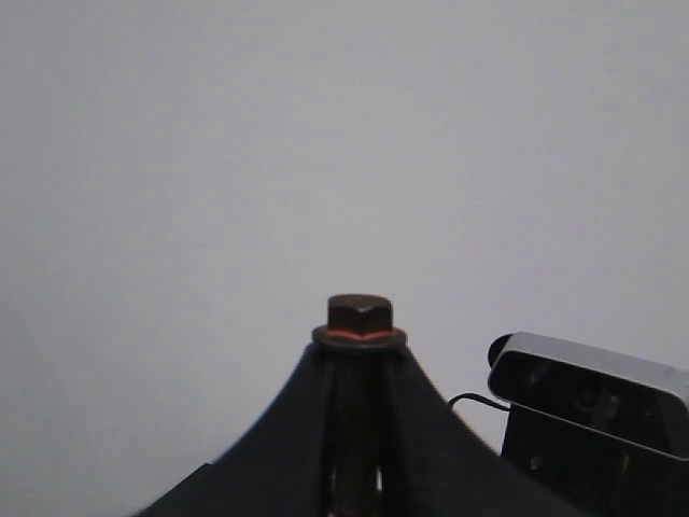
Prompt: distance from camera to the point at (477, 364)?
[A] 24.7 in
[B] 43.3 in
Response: [A] 24.7 in

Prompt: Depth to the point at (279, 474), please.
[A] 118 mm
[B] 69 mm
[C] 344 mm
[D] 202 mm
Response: [B] 69 mm

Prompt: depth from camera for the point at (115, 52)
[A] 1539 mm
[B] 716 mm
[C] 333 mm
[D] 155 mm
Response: [B] 716 mm

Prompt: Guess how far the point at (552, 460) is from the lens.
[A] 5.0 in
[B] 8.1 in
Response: [B] 8.1 in

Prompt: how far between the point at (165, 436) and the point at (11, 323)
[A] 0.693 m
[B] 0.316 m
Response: [B] 0.316 m

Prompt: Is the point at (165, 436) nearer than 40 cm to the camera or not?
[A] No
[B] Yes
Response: [A] No

